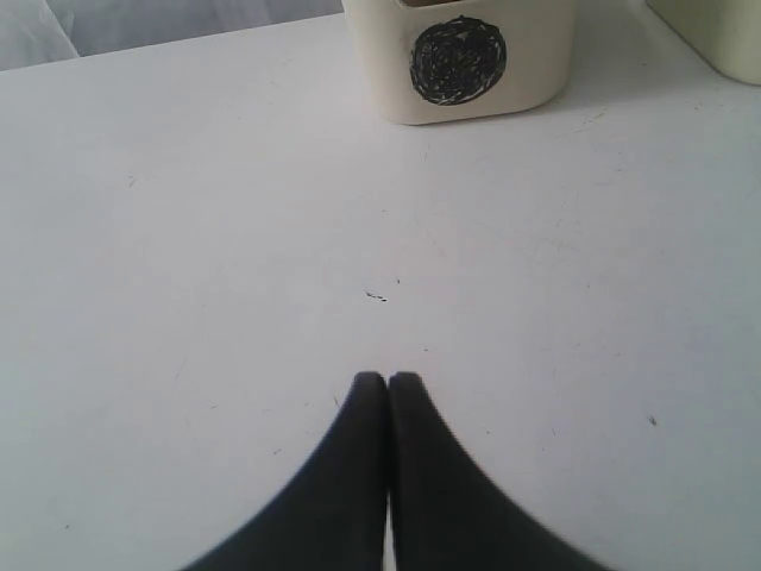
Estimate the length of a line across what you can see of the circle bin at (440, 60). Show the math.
True span ≈ 13.1 cm
Opposite edges: (362, 61), (568, 61)
Span in pixels = 568 − 362 = 206 px
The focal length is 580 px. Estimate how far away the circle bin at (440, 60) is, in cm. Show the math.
Distance = focal length × true span / span in pixels = 580 × 13.1 / 206 = 36.9 cm
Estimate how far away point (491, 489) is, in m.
0.075
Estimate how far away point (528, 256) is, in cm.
30.0
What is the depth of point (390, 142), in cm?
41.4
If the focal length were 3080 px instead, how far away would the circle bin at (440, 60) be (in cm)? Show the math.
Distance = focal length × true span / span in pixels = 3080 × 13.1 / 206 = 195.9 cm
